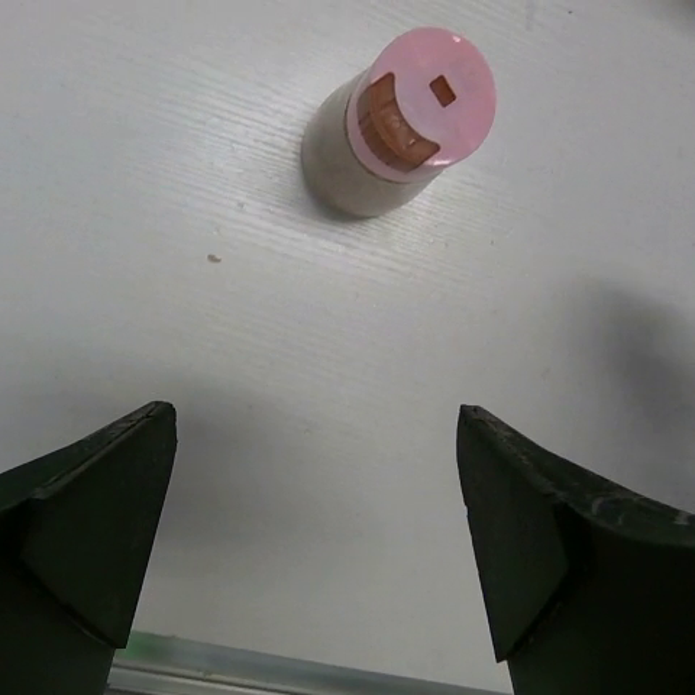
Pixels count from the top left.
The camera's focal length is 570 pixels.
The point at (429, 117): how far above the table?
10.8 cm.
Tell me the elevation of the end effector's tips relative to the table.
15.8 cm.
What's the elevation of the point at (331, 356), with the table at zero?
0.0 cm.
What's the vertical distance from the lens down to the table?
30.2 cm.
